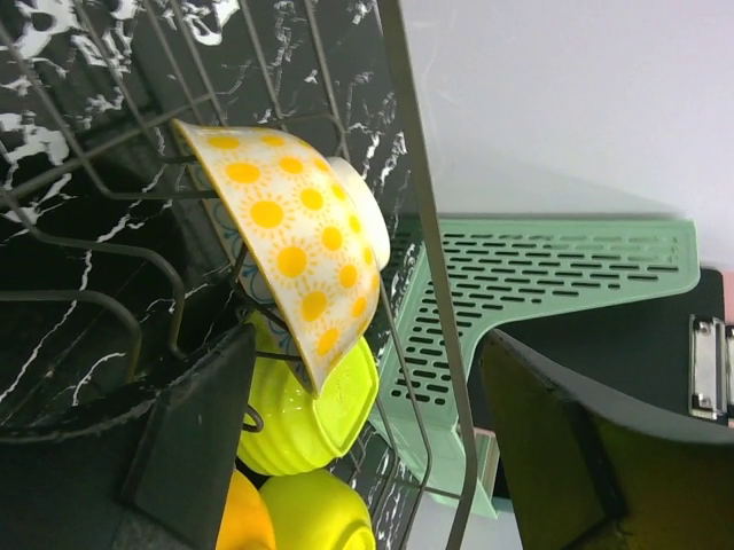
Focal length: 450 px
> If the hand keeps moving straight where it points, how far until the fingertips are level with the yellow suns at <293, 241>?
16 mm.
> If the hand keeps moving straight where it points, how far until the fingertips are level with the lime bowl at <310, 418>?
11 mm.
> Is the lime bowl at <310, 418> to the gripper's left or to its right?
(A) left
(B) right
(A)
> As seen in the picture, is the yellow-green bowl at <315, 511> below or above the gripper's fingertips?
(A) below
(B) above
(A)
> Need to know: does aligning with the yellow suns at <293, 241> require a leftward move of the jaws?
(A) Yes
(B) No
(A)
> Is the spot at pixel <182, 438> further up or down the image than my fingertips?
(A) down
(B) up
(A)
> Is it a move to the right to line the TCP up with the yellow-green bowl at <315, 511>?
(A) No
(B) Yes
(A)
